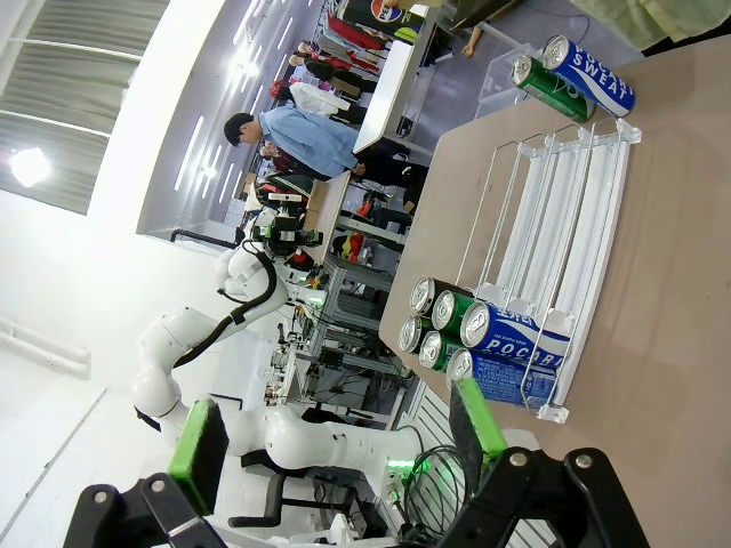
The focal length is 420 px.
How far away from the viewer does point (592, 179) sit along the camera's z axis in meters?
0.599

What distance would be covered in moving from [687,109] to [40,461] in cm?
406.8

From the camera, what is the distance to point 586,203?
60.2cm

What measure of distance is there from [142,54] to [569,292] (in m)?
4.702

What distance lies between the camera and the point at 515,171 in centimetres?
83.0

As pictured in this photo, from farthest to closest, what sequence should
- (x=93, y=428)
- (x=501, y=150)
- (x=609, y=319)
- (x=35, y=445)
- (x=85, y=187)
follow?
(x=85, y=187), (x=93, y=428), (x=35, y=445), (x=501, y=150), (x=609, y=319)

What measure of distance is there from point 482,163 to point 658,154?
1.881 feet

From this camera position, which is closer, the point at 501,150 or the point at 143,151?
the point at 501,150

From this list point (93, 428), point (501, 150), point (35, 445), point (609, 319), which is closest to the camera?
point (609, 319)

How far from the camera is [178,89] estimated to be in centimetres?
370.5

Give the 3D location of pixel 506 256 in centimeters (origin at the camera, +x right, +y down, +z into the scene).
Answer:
(29.3, -5.9, 78.7)

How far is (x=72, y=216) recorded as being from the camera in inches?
143.14

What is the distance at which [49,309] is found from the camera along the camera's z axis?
3.676 metres

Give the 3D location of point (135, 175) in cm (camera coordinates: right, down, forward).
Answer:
(-228.1, -113.8, 375.0)

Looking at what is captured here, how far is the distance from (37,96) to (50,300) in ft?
7.690

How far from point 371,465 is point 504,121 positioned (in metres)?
0.975

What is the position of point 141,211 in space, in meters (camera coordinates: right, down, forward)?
(-2.221, -0.763, 3.828)

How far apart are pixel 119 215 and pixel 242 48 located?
8.197 ft

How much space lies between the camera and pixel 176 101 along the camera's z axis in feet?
12.191

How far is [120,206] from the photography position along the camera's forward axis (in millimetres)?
3756

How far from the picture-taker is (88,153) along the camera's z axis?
11.915ft

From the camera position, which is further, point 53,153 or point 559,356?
point 53,153
